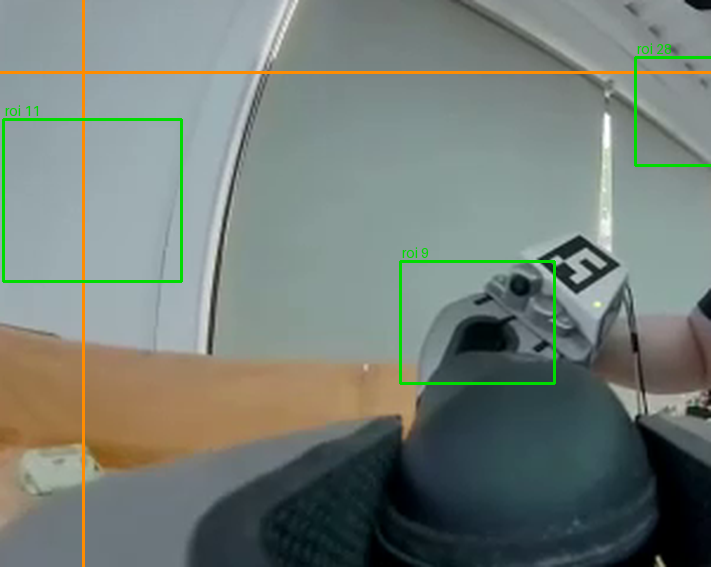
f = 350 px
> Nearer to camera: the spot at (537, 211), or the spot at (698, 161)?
It's the spot at (537, 211).
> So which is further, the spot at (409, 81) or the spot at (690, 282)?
I think the spot at (690, 282).
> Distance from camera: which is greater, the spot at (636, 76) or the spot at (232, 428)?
The farther one is the spot at (636, 76).
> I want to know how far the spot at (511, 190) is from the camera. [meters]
Around 1.35 m.
